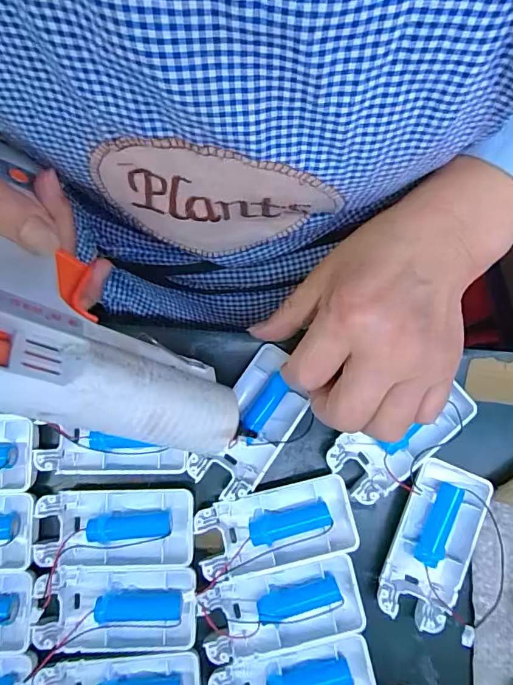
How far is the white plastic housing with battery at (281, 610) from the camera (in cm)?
26.8
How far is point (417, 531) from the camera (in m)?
0.264
